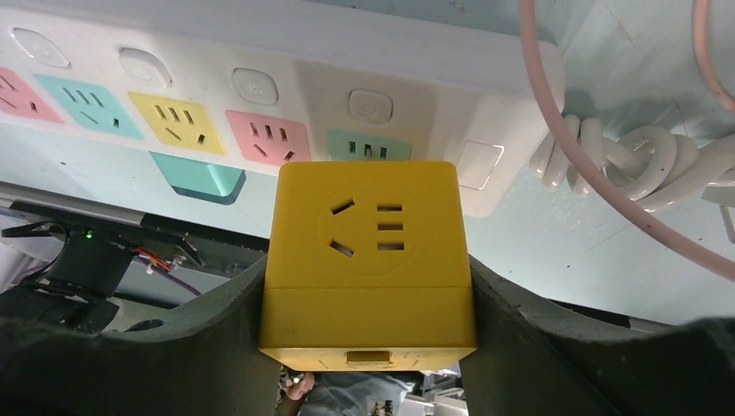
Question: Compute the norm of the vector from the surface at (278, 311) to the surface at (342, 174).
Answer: approximately 4.4 centimeters

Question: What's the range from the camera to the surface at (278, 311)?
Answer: approximately 9.9 centimeters

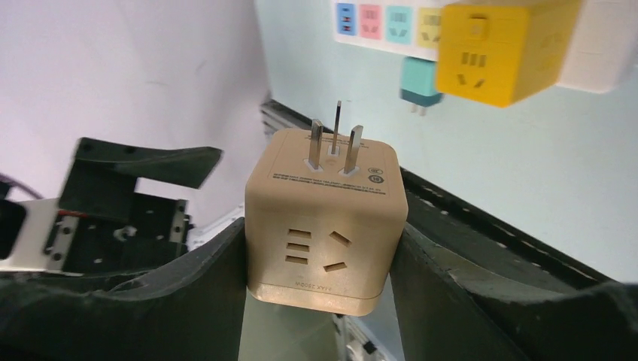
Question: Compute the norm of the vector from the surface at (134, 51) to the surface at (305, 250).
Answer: approximately 65.3 centimeters

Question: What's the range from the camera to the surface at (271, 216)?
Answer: approximately 10.9 centimeters

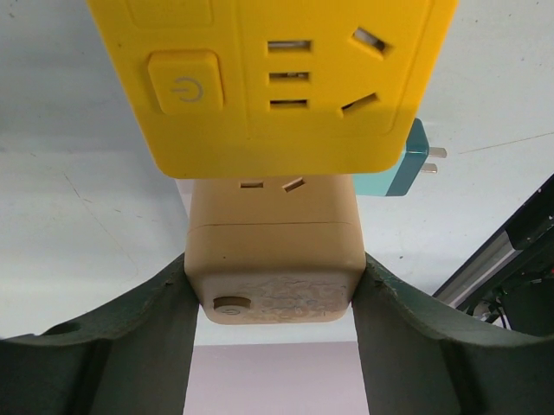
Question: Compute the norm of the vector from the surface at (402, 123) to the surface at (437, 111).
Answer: approximately 13.3 centimeters

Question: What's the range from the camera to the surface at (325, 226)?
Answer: approximately 11.4 centimeters

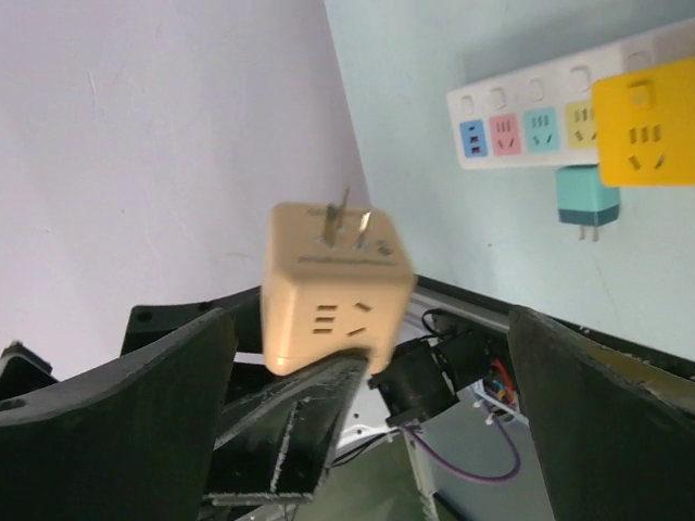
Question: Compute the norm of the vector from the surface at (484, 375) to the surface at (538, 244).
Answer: approximately 19.9 centimeters

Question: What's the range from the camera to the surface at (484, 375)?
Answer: approximately 56.8 centimeters

